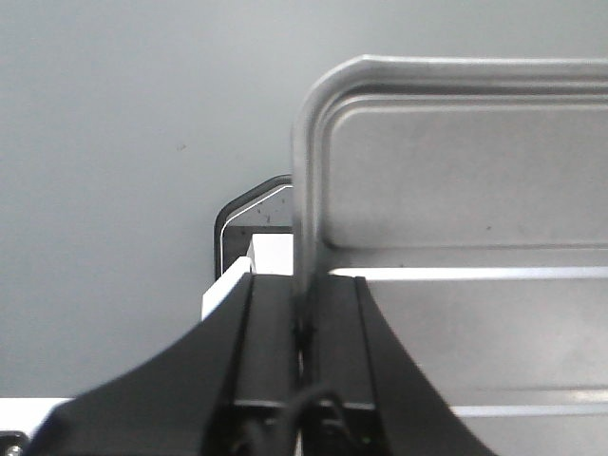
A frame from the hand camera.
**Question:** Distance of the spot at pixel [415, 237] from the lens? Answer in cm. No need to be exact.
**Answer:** 12 cm

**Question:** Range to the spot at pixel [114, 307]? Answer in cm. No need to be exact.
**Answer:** 115 cm

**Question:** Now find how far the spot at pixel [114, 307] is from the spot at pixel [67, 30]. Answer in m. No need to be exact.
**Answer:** 0.66 m

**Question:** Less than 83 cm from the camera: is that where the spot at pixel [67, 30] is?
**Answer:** no

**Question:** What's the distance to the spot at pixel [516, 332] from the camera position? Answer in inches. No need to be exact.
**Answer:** 5 in

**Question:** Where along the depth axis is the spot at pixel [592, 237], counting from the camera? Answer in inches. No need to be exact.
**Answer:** 5 in

